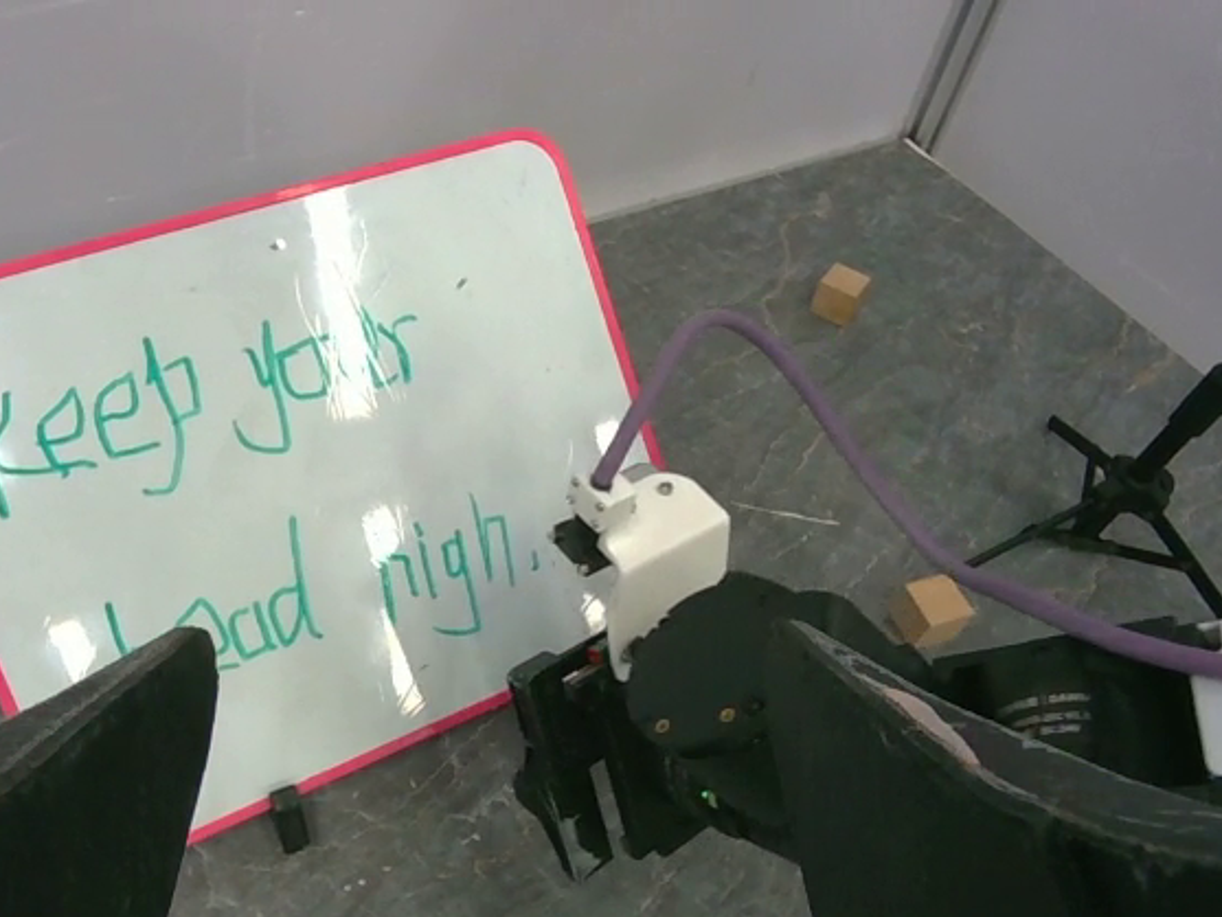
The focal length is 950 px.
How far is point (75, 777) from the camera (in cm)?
9.8
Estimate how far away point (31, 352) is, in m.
0.423
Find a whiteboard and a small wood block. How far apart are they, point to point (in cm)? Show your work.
Whiteboard: at (249, 415), depth ≈ 45.3 cm
Small wood block: at (933, 613), depth ≈ 53.8 cm
Difference in the image plane ≈ 38.0 cm
Depth difference = 53.8 - 45.3 = 8.5 cm
Total distance = √(difference in the image plane² + depth difference²) = √(38.0² + 8.5²) = 38.9 cm
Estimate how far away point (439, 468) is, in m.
0.484
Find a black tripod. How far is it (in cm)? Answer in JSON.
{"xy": [1126, 488], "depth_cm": 54.7}
